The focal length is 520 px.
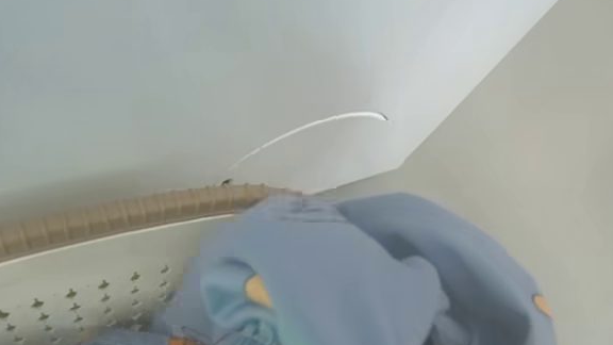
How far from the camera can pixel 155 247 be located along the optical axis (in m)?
0.23

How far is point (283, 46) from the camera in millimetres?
200

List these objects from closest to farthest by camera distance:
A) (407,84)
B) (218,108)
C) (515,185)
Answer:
(218,108)
(407,84)
(515,185)

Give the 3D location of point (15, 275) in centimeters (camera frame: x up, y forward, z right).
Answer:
(-3.8, 20.5, -10.4)

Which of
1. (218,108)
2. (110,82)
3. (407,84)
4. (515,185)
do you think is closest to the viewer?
(110,82)

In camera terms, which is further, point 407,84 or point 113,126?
point 407,84

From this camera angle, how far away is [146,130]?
0.21 m

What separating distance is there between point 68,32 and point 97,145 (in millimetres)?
56

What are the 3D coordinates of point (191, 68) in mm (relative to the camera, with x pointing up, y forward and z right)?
(33, 189, -37)

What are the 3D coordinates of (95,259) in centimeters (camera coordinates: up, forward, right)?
(-3.5, 21.7, -8.1)

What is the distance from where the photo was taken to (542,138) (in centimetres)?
52.6

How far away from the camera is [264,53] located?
19.9 cm

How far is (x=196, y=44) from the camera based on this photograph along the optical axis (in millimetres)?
180

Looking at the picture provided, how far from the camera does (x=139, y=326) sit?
277 millimetres

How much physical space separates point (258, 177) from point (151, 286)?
79mm

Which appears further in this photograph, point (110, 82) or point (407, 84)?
point (407, 84)

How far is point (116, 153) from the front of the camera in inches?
8.36

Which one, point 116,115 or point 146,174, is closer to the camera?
point 116,115

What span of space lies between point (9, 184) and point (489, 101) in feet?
1.47

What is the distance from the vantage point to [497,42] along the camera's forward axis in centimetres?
28.3

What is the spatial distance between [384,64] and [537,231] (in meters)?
0.30

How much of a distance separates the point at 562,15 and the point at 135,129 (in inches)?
24.96
